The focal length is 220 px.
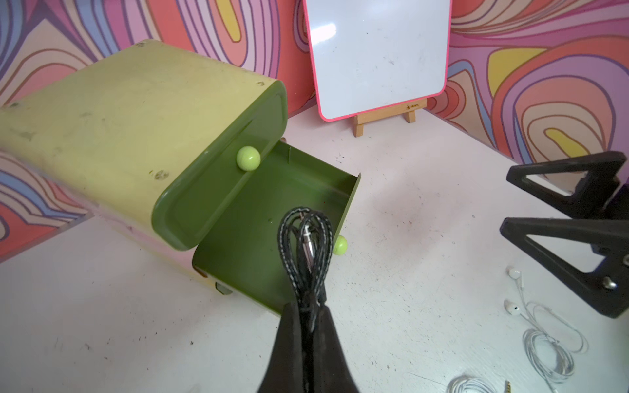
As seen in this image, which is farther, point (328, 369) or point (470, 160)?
point (470, 160)

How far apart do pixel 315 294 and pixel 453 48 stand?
0.686 meters

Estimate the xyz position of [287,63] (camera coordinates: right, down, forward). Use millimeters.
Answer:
(-65, -284, 513)

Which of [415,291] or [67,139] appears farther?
[415,291]

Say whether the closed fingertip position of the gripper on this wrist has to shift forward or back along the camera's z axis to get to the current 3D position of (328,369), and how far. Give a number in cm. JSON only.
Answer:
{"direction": "back", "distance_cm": 3.4}

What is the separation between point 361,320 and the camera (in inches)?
12.44

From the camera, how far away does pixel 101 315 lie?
31.0cm

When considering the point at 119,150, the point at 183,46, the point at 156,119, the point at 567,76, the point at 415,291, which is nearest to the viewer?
the point at 119,150

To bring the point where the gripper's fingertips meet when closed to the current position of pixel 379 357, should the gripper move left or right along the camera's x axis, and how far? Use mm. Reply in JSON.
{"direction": "right", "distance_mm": 85}

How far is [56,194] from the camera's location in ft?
1.225

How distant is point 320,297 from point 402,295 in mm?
291

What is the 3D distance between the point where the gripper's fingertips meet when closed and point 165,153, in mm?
164

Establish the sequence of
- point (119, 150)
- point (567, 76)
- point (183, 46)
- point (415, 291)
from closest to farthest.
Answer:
point (119, 150), point (415, 291), point (183, 46), point (567, 76)

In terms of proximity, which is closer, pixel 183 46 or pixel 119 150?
pixel 119 150

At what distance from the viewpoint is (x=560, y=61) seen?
425 millimetres

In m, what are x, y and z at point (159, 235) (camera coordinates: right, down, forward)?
(-0.118, 0.030, 0.166)

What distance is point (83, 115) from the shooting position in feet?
0.633

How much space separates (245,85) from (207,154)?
0.311 ft

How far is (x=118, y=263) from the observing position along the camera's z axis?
35.1 cm

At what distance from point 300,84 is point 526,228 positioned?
533 mm

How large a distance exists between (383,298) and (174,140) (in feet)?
1.076

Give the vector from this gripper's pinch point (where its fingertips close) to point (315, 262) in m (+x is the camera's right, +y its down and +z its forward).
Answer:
(0.000, -0.021, 0.006)

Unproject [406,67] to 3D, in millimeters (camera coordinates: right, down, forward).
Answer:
(208, -269, 504)

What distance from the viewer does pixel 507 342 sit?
306mm

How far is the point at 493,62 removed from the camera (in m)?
0.502

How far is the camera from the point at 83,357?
11.16 inches

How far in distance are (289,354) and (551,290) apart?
48.3 cm
